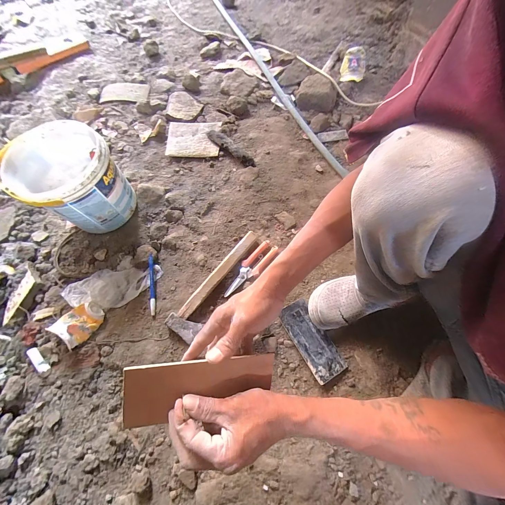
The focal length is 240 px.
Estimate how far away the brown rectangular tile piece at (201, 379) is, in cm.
28.7
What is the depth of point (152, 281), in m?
0.570
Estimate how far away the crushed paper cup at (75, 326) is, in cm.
53.3
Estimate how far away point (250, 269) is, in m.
0.583
